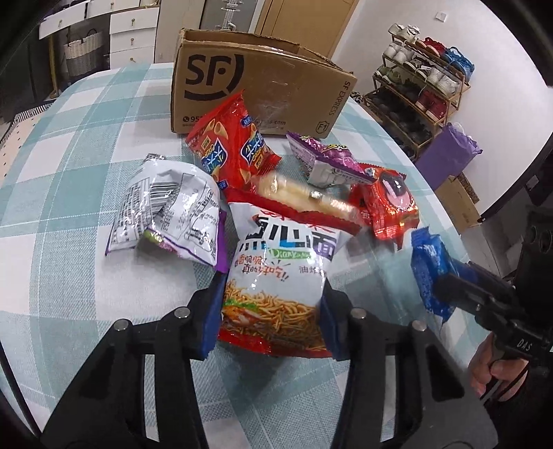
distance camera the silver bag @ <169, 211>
Around 11.5cm.
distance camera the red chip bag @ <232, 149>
Around 17.7cm.
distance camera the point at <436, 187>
Around 124.1cm.
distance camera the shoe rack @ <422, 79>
Around 109.8cm.
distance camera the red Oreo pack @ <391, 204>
Around 19.4cm.
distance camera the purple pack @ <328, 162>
Around 18.5cm.
